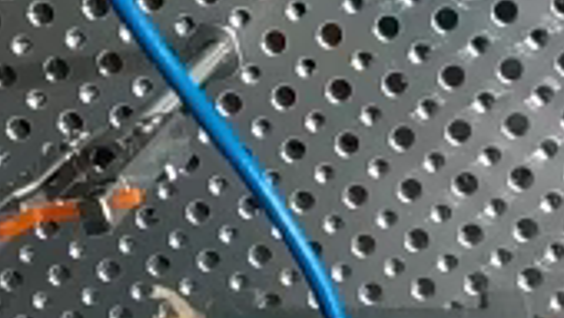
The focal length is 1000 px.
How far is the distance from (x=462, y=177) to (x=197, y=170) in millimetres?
95

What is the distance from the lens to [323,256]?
0.36 meters

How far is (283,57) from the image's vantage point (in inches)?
13.54

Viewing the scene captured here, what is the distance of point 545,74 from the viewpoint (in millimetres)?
330

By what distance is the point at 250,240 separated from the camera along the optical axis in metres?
0.37

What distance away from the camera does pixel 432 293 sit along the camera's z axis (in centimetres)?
36.3

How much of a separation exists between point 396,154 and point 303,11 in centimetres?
5.8

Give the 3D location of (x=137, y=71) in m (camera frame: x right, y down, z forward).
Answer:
(-0.050, -0.030, 0.353)

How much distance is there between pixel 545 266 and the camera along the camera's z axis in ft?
1.15

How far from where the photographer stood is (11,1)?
0.35 metres

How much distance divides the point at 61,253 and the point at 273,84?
0.11 meters

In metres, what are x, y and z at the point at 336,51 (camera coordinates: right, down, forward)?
(0.019, -0.037, 0.340)

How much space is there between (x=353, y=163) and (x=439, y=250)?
44 millimetres

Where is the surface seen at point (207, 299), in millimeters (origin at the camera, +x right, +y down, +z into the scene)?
(-28, 54, 379)

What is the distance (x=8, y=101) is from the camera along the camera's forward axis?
0.37 metres

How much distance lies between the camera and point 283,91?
0.35 meters

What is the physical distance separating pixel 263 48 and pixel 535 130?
0.10 meters
